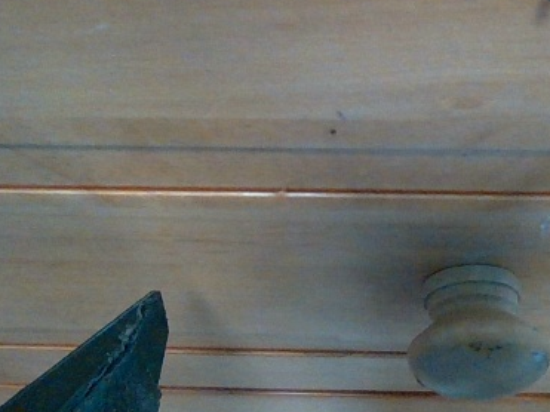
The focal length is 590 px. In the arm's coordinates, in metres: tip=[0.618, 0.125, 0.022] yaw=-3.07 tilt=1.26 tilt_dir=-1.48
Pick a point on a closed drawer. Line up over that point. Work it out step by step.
Closed drawer: at (319, 79)
Going straight down, the gripper lands at: (394, 306)
Gap right in the image: about -0.010 m
Gap up in the image: about 0.004 m
Image right, in the arm's axes = (cos(yaw), sin(yaw)) = (cos(-3.07), sin(-3.07)) = (-0.997, -0.072)
Image up, in the arm's axes = (-sin(yaw), cos(yaw)) = (0.072, -0.997)
Move = gap right * image right + gap up * image up = -0.010 * (-0.997, -0.072) + 0.004 * (0.072, -0.997) = (0.010, -0.003) m
Target = tip + move = (0.618, 0.125) + (0.010, -0.003) = (0.628, 0.122) m
Length of the move = sqrt(0.010^2 + (-0.003)^2) = 0.010 m
Lined up before moving (within 0.02 m)? 0.010 < 0.02, so yes
